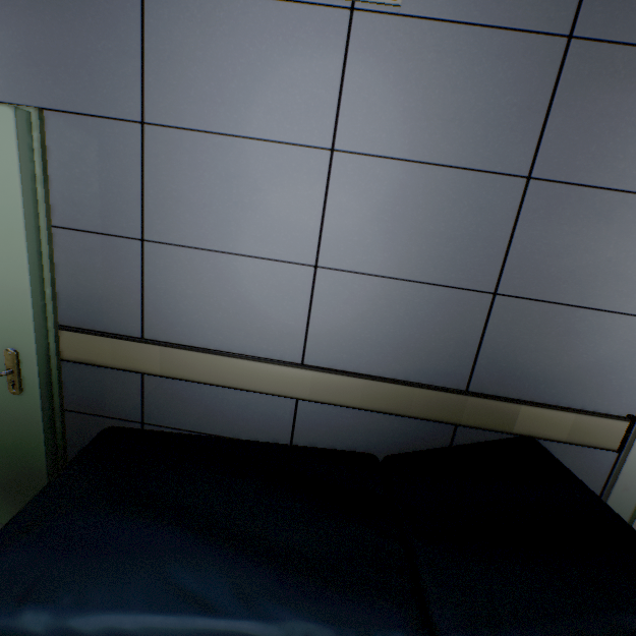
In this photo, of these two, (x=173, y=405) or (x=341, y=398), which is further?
(x=173, y=405)

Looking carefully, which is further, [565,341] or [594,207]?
[565,341]

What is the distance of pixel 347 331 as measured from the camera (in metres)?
1.56

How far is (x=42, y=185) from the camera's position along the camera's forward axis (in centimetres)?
130

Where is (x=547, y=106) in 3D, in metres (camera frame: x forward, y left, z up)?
(1.28, -0.89, 0.82)

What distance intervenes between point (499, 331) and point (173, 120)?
1.71 metres

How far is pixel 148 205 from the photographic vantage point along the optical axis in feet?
4.81

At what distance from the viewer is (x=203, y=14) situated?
1273 millimetres

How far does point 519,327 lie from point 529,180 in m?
0.63

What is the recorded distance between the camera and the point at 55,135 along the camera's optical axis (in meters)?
1.42

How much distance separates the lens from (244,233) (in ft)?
4.83

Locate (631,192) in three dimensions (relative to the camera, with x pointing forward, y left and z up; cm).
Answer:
(134, -127, 51)

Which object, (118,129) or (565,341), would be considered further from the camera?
(565,341)

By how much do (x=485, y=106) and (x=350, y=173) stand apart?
0.58 metres

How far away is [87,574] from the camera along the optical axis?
85cm

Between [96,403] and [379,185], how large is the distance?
1813 mm

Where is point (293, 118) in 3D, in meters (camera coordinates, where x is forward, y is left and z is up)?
(1.34, 0.10, 0.82)

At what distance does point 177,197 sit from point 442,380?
4.91ft

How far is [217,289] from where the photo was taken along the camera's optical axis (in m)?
1.54

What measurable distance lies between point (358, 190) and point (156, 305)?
1094 millimetres

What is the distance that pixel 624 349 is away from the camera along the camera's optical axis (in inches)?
59.0

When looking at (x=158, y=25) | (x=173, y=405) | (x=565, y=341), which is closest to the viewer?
(x=158, y=25)

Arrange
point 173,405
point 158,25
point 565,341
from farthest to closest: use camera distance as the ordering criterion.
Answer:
point 173,405
point 565,341
point 158,25
